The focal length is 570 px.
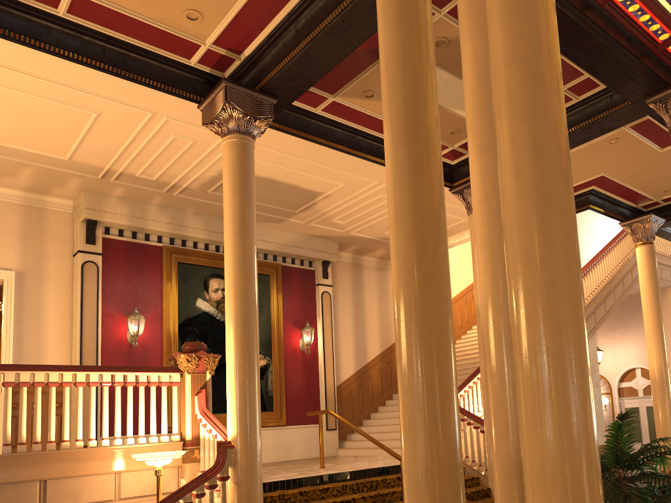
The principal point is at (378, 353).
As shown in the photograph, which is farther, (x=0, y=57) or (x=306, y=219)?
(x=306, y=219)

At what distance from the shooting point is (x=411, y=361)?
10.5 ft

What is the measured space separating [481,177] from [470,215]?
5.36m

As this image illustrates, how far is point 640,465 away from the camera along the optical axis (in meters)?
3.14

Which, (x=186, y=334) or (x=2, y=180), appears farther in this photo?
(x=186, y=334)

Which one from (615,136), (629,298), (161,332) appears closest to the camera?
(615,136)

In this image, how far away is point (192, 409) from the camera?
22.4 ft

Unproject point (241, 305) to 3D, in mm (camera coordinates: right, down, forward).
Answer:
(-1471, -500, 6005)

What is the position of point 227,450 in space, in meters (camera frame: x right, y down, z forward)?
(-1.54, 0.99, 5.78)

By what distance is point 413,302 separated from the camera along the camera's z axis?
10.6 ft

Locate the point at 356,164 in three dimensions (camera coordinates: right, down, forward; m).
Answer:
(-0.42, -3.03, 9.17)

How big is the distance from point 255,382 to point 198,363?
1309 mm

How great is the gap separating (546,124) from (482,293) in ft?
4.55

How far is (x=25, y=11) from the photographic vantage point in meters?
5.27

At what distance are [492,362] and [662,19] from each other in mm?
4641

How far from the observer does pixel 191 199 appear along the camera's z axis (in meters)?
10.1

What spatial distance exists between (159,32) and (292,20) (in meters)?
1.36

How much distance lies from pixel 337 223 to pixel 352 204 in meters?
1.03

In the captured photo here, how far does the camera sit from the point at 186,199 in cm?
1008

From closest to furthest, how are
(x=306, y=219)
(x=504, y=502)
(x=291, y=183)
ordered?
1. (x=504, y=502)
2. (x=291, y=183)
3. (x=306, y=219)

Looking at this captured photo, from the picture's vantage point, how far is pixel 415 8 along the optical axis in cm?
346

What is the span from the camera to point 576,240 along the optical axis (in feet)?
8.84

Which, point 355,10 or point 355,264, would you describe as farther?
point 355,264
